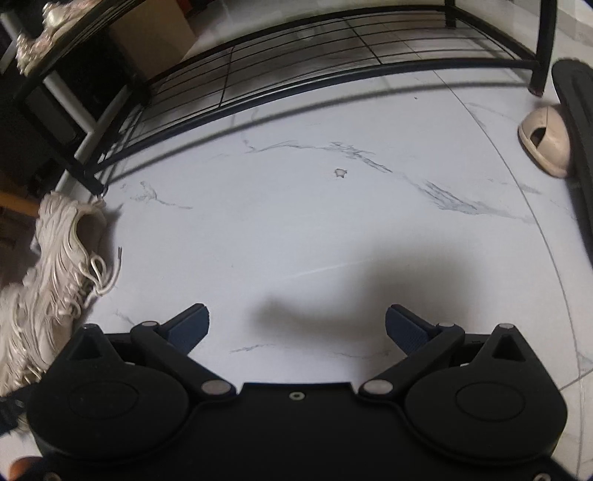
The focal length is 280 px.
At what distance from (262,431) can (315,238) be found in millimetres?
199

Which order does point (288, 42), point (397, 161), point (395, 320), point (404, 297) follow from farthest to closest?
1. point (288, 42)
2. point (397, 161)
3. point (404, 297)
4. point (395, 320)

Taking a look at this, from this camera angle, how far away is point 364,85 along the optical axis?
33.3cm

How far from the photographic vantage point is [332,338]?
193 millimetres

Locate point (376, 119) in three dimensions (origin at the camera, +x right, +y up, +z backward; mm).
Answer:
(92, 145, -292)

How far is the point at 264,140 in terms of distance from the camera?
1.066 ft

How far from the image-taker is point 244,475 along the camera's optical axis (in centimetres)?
3.3

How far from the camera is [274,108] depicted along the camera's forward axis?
1.171 feet

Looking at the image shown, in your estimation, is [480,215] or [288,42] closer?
[480,215]

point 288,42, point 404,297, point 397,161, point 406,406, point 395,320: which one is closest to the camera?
point 406,406

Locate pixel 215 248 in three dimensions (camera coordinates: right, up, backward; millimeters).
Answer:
(-80, -5, -263)

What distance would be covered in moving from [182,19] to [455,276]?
1.09 m

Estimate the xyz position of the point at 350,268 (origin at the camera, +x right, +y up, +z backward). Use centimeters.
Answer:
(4.1, -2.0, -21.6)

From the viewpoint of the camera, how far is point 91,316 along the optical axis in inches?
10.61

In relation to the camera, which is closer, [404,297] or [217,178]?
[404,297]

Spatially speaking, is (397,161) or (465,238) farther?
(397,161)

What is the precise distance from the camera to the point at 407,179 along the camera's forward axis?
0.792 feet

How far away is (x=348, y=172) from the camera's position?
0.865 ft

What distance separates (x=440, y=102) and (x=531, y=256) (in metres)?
0.22

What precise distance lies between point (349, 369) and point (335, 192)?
156 mm

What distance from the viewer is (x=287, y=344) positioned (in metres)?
0.20

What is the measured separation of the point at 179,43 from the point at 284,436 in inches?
39.58

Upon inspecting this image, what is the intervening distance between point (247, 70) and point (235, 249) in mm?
392
